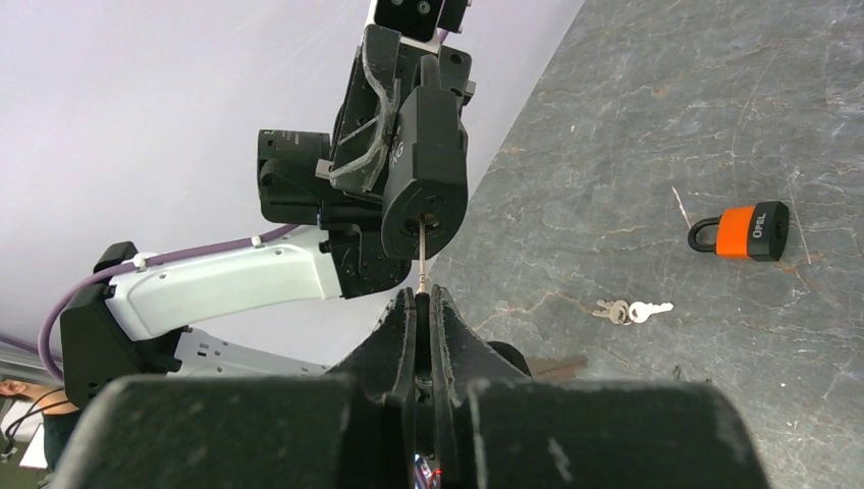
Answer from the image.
[INFO] the orange-and-black lock est. width: 4.2 centimetres
[INFO] larger camera distance the key at (640, 310) or the orange-and-black lock: The key
